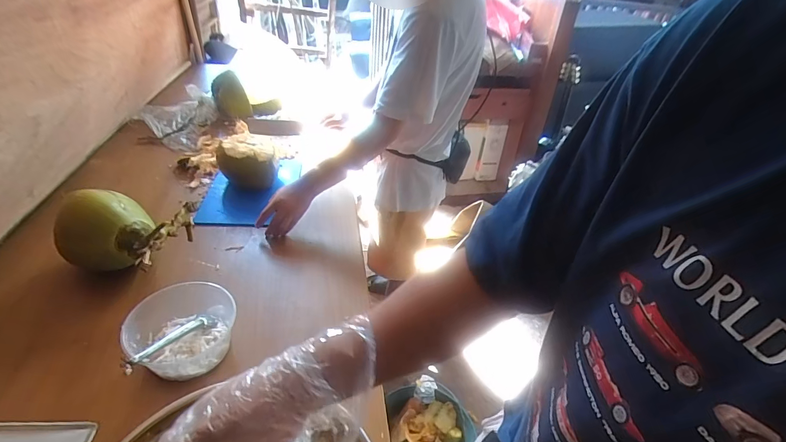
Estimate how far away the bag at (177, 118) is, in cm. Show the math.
Edges: (139, 139), (214, 101)
Real size ≈ 31.0 cm
Apparent size = sqrt((214 - 139)^2 + (139 - 101)^2) = 84 px
Focal length ≈ 370 px
Depth = focal length * real size / apparent size = 370 * 31.0 / 84 = 136.5 cm
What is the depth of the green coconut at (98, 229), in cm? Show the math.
Edges: (53, 226), (155, 226)
Real size ≈ 20.7 cm
Apparent size = 155 - 53 = 102 px
Depth = focal length * real size / apparent size = 370 * 20.7 / 102 = 75.1 cm
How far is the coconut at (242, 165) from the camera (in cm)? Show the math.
Edges: (216, 161), (277, 161)
Real size ≈ 17.9 cm
Apparent size = 277 - 216 = 61 px
Depth = focal length * real size / apparent size = 370 * 17.9 / 61 = 108.6 cm
